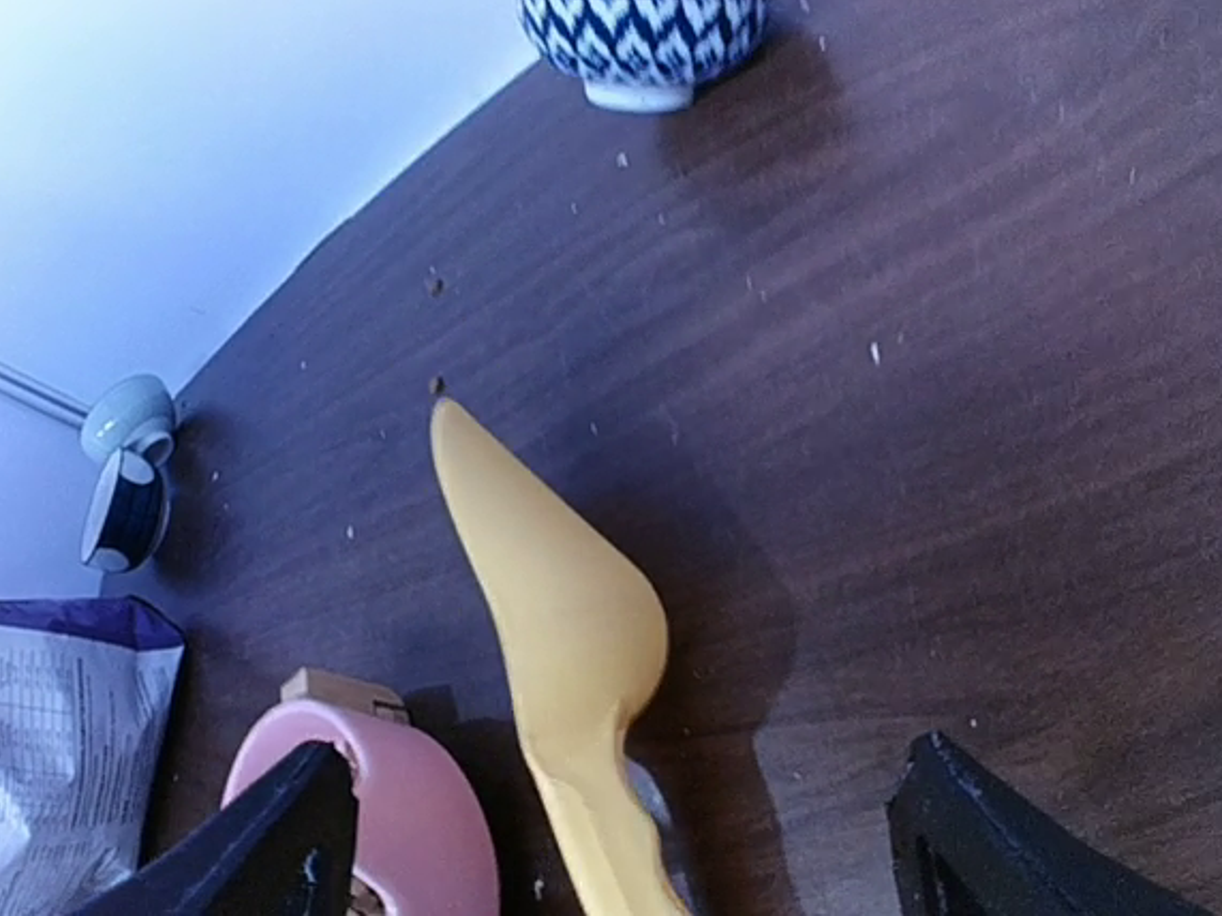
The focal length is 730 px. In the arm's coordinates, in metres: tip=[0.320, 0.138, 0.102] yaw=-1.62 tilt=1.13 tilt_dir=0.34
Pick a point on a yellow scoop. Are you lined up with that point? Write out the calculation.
Yellow scoop: at (578, 611)
Going straight down, the gripper lands at: (867, 780)
Error right in the image ≈ -0.048 m
Error up in the image ≈ 0.046 m
Image right, in the arm's axes = (cos(yaw), sin(yaw)) = (cos(-1.62), sin(-1.62)) = (-0.049, -0.999)
Image up, in the arm's axes = (-sin(yaw), cos(yaw)) = (0.999, -0.049)
Move = error right × image right + error up × image up = -0.048 × (-0.049, -0.999) + 0.046 × (0.999, -0.049) = (0.048, 0.046) m
Goal = tip + move = (0.320, 0.138) + (0.048, 0.046) = (0.368, 0.184) m
Length of the move = √(0.048² + 0.046²) = 0.066 m
Lined up (within 0.02 m)? 0.066 ≥ 0.02, so no
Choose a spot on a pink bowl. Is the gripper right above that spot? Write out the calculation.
Pink bowl: at (424, 852)
Going straight down, the gripper lands at: (867, 780)
Error right in the image ≈ -0.110 m
Error up in the image ≈ -0.017 m
Image right, in the arm's axes = (cos(yaw), sin(yaw)) = (cos(-1.62), sin(-1.62)) = (-0.049, -0.999)
Image up, in the arm's axes = (-sin(yaw), cos(yaw)) = (0.999, -0.049)
Move = error right × image right + error up × image up = -0.110 × (-0.049, -0.999) + (-0.017) × (0.999, -0.049) = (-0.012, 0.111) m
Goal = tip + move = (0.320, 0.138) + (-0.012, 0.111) = (0.308, 0.249) m
Length of the move = √((-0.012)² + 0.111²) = 0.112 m
Lined up (within 0.02 m)? 0.112 ≥ 0.02, so no
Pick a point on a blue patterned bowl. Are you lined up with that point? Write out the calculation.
Blue patterned bowl: at (645, 37)
Going straight down, the gripper lands at: (867, 780)
Error right in the image ≈ -0.007 m
Error up in the image ≈ 0.242 m
Image right, in the arm's axes = (cos(yaw), sin(yaw)) = (cos(-1.62), sin(-1.62)) = (-0.049, -0.999)
Image up, in the arm's axes = (-sin(yaw), cos(yaw)) = (0.999, -0.049)
Move = error right × image right + error up × image up = -0.007 × (-0.049, -0.999) + 0.242 × (0.999, -0.049) = (0.242, -0.005) m
Goal = tip + move = (0.320, 0.138) + (0.242, -0.005) = (0.562, 0.133) m
Length of the move = √(0.242² + (-0.005)²) = 0.242 m
Lined up (within 0.02 m)? 0.242 ≥ 0.02, so no
